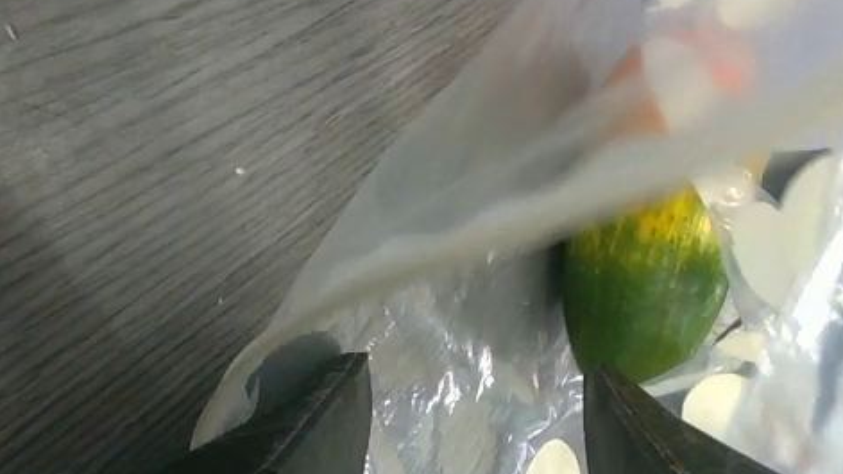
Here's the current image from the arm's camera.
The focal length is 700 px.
The fruit at (645, 274) lies to the gripper's right.
The forward offset of the fruit at (645, 274) from the gripper's fingertips along the gripper's pointing direction is 5.6 cm.
